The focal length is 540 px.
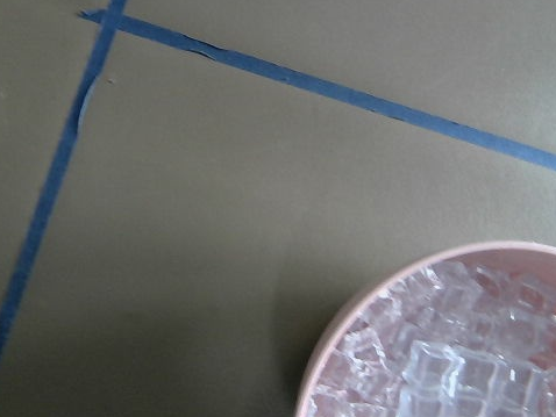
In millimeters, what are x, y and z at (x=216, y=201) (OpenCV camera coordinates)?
(-38, -5, 339)

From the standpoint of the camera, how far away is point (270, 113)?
340mm

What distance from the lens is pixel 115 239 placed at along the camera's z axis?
1.094 ft

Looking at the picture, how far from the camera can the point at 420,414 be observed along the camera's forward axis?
0.299m

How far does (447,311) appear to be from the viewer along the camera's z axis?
0.303m

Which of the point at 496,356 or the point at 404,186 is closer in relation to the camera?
the point at 496,356

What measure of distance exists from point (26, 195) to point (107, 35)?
11.0 cm

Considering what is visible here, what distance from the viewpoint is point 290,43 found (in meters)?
0.340

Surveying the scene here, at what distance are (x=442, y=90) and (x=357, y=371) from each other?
0.187 m

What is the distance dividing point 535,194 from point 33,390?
343 mm

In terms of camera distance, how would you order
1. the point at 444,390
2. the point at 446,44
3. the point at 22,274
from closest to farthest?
1. the point at 444,390
2. the point at 22,274
3. the point at 446,44

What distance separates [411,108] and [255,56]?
107 mm

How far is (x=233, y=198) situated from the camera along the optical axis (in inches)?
13.38

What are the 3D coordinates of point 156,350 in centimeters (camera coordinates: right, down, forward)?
(-7.5, 8.7, 33.8)

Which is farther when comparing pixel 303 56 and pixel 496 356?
pixel 303 56

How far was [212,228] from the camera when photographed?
339 millimetres

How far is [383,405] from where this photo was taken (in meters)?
0.300

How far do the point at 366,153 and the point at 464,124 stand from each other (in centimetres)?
6.9

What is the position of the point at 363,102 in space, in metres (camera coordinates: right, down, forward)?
(0.056, -0.069, 0.346)

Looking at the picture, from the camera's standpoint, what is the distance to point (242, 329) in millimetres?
343

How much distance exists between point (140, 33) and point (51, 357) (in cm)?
20.6

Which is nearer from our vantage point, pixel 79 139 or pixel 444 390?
pixel 444 390

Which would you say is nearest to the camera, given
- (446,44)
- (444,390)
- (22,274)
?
(444,390)
